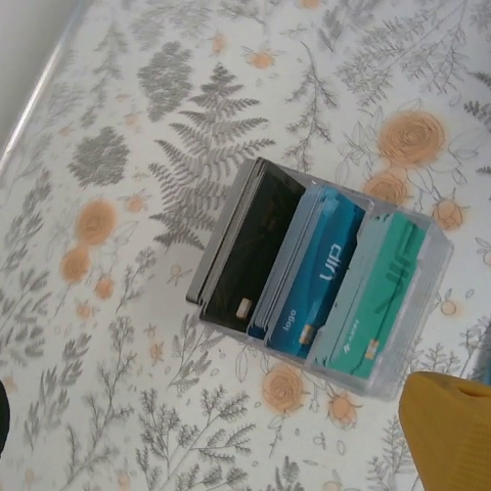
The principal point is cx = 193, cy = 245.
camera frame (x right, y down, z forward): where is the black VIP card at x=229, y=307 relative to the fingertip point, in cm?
(1.8, 0.0, 13.3)
